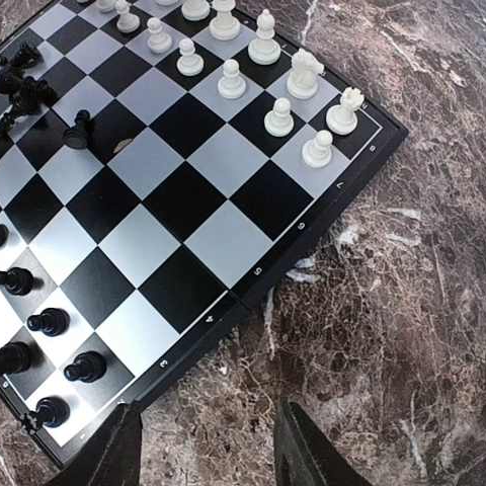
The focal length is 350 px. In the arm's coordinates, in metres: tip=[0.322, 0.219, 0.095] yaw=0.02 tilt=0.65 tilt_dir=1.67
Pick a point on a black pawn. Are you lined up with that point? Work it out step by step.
Black pawn: at (88, 367)
Spot straight below the gripper: (217, 373)
Error right in the picture: about -0.063 m
Error up in the picture: about 0.004 m
Picture right, in the arm's axes = (cos(yaw), sin(yaw)) = (cos(0.02), sin(0.02)) = (1.000, 0.020)
Picture up, in the arm's axes = (-sin(yaw), cos(yaw)) = (-0.020, 1.000)
Move = error right * picture right + error up * picture up = -0.063 * (1.000, 0.020) + 0.004 * (-0.020, 1.000) = (-0.063, 0.003) m
Goal = tip + move = (0.322, 0.219) + (-0.063, 0.003) = (0.259, 0.222) m
Length of the move = sqrt((-0.063)^2 + 0.003^2) = 0.063 m
Lined up (within 0.02 m)? 0.063 >= 0.02, so no
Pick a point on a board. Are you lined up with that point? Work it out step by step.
Board: at (156, 233)
Spot straight below the gripper: (217, 373)
Error right in the picture: about -0.030 m
Error up in the picture: about 0.073 m
Picture right, in the arm's axes = (cos(yaw), sin(yaw)) = (cos(0.02), sin(0.02)) = (1.000, 0.020)
Picture up, in the arm's axes = (-sin(yaw), cos(yaw)) = (-0.020, 1.000)
Move = error right * picture right + error up * picture up = -0.030 * (1.000, 0.020) + 0.073 * (-0.020, 1.000) = (-0.031, 0.072) m
Goal = tip + move = (0.322, 0.219) + (-0.031, 0.072) = (0.291, 0.291) m
Length of the move = sqrt((-0.031)^2 + 0.072^2) = 0.078 m
Lined up (within 0.02 m)? 0.078 >= 0.02, so no
